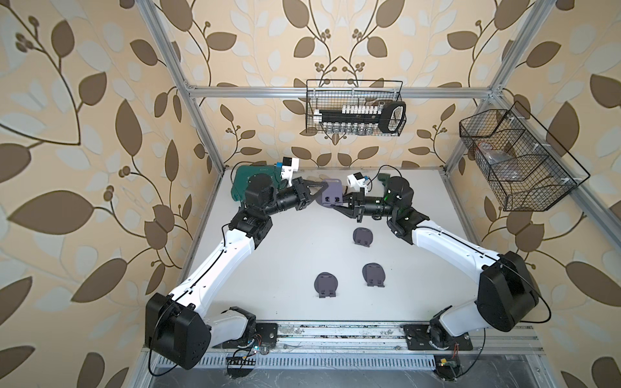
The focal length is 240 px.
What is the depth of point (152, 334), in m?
0.414
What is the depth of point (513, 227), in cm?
88.0
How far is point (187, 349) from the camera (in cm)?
39.5
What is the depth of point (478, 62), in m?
0.856
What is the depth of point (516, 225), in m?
0.877
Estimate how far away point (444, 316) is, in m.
0.636
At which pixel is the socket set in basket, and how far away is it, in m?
(388, 116), 0.847 m
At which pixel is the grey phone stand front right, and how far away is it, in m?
(373, 273), 0.880 m
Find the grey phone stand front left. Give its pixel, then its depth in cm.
(325, 284), 85.5 cm
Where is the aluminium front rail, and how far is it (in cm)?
(289, 338), 76.9 cm
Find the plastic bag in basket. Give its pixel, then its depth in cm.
(504, 166), 71.3 cm
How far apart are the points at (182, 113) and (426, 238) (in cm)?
98.0
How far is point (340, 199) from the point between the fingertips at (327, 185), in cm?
5.3
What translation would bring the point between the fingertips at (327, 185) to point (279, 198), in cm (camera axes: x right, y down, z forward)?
-12.5, 3.5, -6.8
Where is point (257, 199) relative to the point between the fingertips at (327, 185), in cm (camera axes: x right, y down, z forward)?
-16.1, 3.5, -14.2
